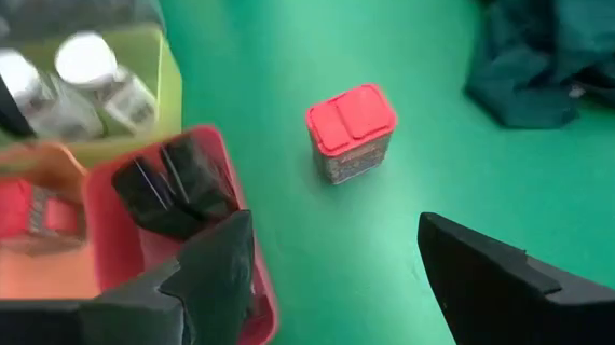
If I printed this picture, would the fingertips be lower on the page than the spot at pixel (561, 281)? no
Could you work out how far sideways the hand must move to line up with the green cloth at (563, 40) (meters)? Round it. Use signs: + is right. 0.22
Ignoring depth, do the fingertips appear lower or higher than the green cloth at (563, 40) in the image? lower
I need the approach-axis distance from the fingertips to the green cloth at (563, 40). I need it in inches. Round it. 9
